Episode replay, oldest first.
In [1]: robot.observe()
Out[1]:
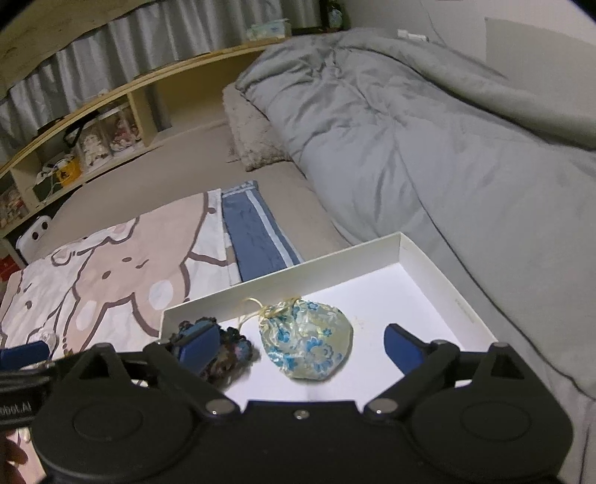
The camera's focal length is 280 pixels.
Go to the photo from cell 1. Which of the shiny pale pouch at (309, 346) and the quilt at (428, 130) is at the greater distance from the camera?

The quilt.

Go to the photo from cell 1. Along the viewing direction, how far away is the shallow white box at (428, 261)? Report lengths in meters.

0.280 meters.

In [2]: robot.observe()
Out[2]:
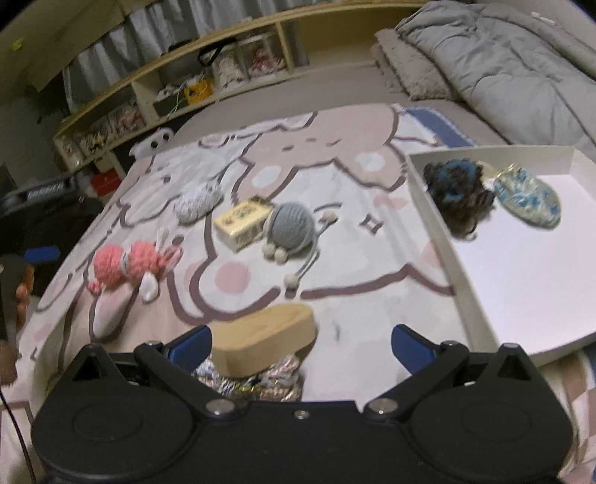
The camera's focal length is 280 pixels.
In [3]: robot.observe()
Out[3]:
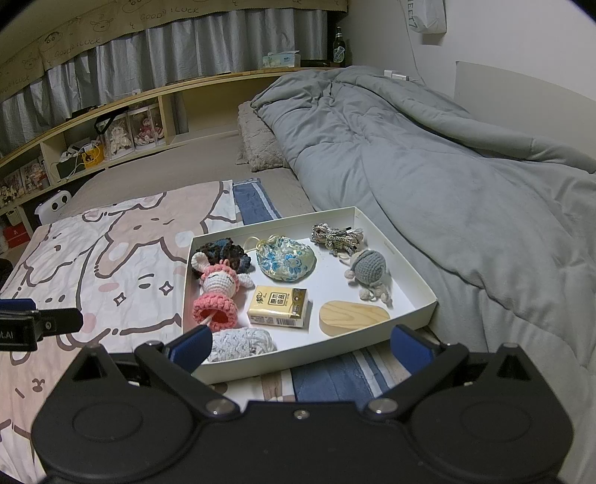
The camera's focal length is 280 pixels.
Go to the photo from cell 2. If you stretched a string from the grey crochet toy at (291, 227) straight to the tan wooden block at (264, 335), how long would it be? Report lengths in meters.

0.124 meters.

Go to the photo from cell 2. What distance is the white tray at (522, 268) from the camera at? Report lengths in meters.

0.201 meters.

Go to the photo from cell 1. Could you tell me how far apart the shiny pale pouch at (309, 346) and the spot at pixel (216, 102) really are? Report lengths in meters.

1.187 meters.

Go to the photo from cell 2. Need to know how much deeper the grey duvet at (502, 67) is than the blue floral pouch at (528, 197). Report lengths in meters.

0.165 meters.

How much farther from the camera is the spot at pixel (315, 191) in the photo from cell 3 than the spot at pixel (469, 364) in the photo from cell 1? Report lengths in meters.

0.534 meters.

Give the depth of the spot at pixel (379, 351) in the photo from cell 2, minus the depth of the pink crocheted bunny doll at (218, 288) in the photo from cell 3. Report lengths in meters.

-0.151 meters.

